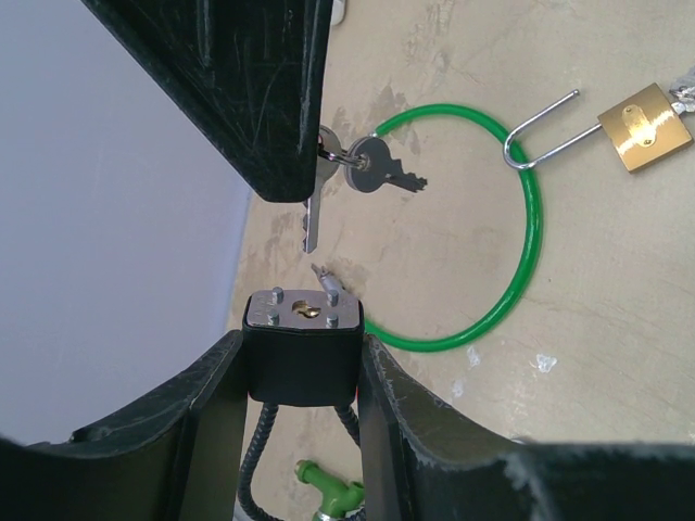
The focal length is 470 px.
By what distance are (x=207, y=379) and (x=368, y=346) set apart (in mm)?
44

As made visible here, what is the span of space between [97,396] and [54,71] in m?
0.464

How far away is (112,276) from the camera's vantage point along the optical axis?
26.72 inches

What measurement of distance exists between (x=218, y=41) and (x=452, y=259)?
1.384ft

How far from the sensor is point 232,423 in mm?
108

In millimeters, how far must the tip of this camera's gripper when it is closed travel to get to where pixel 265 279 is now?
582

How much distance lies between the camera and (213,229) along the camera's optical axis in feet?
2.566

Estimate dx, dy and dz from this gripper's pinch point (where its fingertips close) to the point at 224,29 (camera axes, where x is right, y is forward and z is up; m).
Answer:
(-0.010, -0.057, 0.071)

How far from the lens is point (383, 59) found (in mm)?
605

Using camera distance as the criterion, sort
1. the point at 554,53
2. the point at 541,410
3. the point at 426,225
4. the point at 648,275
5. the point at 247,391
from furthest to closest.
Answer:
1. the point at 426,225
2. the point at 554,53
3. the point at 541,410
4. the point at 648,275
5. the point at 247,391

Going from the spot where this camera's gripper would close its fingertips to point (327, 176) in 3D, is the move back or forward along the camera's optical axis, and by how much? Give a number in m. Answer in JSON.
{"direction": "back", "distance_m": 0.032}

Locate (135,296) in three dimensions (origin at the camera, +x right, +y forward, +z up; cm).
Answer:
(-32.9, 70.6, -5.6)

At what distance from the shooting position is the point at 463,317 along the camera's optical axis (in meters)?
0.472

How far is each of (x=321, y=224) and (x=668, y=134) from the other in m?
0.400

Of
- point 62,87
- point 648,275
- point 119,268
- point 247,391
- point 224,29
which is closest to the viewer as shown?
point 224,29

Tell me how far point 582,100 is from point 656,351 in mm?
221

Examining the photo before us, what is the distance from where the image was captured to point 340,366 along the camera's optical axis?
5.09 inches

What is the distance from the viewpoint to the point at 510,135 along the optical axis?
17.67 inches

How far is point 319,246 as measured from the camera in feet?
2.101

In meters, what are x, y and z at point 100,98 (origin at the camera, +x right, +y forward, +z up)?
(-0.343, 0.631, 0.225)

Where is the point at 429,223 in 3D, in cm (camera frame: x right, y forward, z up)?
(8.9, 51.7, 4.1)

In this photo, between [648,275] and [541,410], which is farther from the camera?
[541,410]

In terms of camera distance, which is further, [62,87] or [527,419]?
[62,87]

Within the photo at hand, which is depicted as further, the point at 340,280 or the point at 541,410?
the point at 340,280

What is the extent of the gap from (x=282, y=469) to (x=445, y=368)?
0.298m

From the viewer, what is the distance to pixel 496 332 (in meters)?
0.445

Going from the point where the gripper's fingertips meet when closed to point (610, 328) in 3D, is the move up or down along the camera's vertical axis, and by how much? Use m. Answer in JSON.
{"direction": "down", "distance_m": 0.029}
